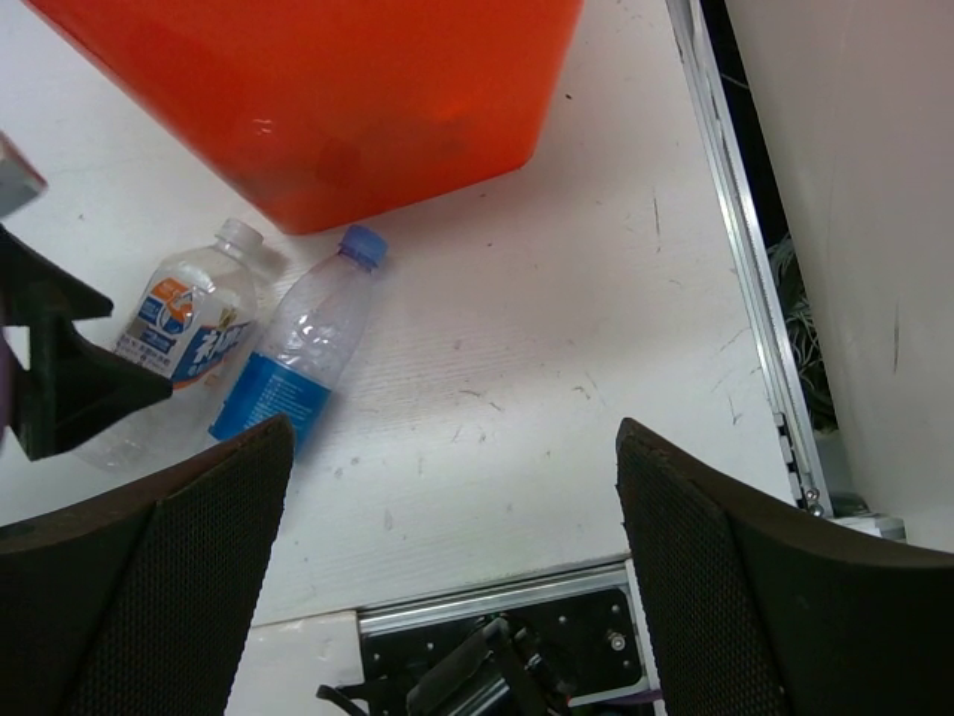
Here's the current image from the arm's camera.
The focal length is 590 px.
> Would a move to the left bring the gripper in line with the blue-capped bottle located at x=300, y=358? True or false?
true
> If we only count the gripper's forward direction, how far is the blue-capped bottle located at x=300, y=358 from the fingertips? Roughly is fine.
18 centimeters
